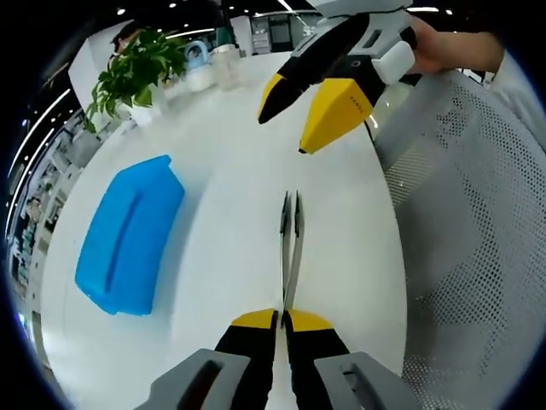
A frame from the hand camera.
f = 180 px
Say the depth of the spot at pixel (367,254). It's about 14 centimeters away.
Say the depth of the tweezers seen at (296,246). It's about 15 centimeters away.
Say the depth of the spot at pixel (421,256). It's about 13 centimeters away.
Say the depth of the spot at pixel (413,190). It's about 16 centimeters away.
Say the depth of the spot at pixel (233,277). It's about 14 centimeters away.
Say the depth of the spot at pixel (293,174). It's about 19 centimeters away.
How much distance separates the camera from the spot at pixel (188,214)? I'd estimate 18 centimeters.
How distant is the spot at pixel (188,214) from the spot at pixel (421,256)? Around 25 centimeters, point to point.
